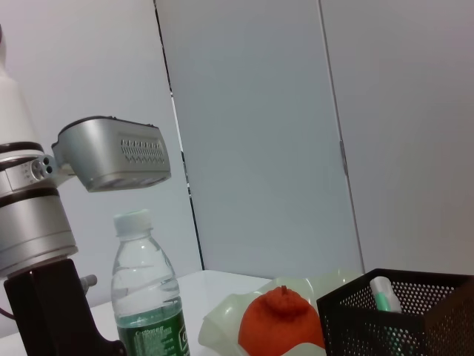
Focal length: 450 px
Which half of the picture would contain the cap located at 135,222, right or left, after a flip that keeps the top and bottom edges where they are?
[1] left
[2] right
[2] right
After rotating the image 180 degrees, would the bottle located at 145,288 be shown lower than the cap located at 135,222?
[1] no
[2] yes
[1] no
